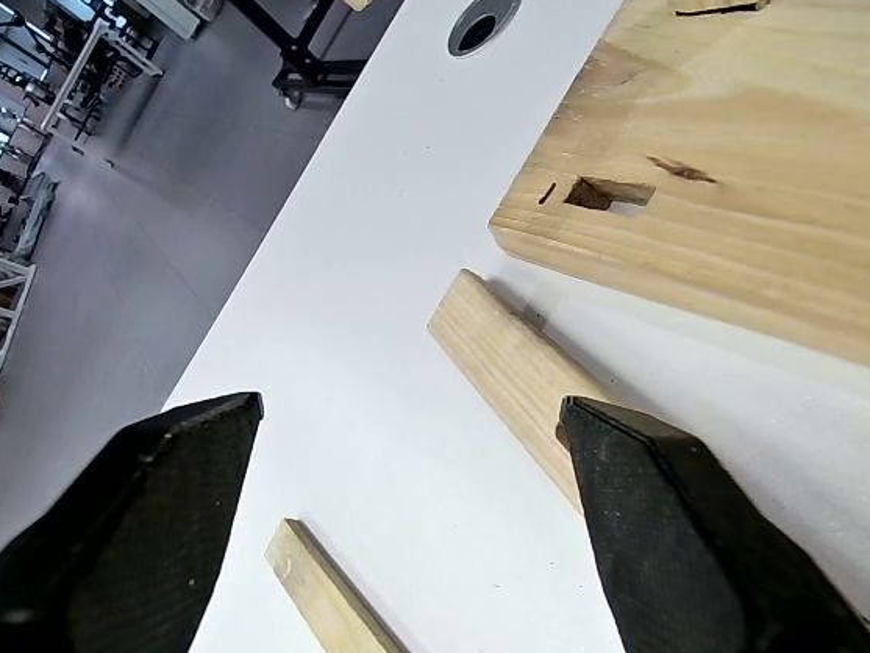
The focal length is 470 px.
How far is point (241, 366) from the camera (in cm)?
37.9
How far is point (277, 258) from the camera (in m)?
0.402
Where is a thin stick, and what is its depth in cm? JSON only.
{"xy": [344, 624], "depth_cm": 21.7}
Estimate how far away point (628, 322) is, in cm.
19.1
